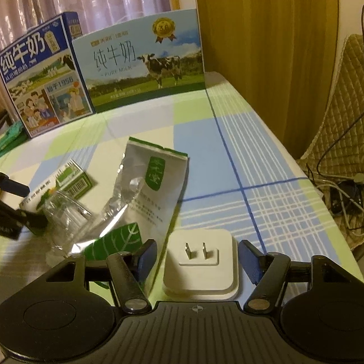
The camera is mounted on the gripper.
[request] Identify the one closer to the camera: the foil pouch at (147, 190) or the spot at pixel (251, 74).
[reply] Closer: the foil pouch at (147, 190)
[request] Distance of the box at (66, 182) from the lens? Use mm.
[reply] Estimated at 255 millimeters.
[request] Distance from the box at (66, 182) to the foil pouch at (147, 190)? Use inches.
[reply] Somewhere around 5 inches.
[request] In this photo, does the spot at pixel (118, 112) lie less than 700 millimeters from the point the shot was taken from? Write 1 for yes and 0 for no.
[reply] 1
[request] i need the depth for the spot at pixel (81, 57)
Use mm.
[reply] 371 millimeters, roughly.
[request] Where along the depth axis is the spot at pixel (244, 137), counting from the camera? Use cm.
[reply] 30 centimeters, roughly.
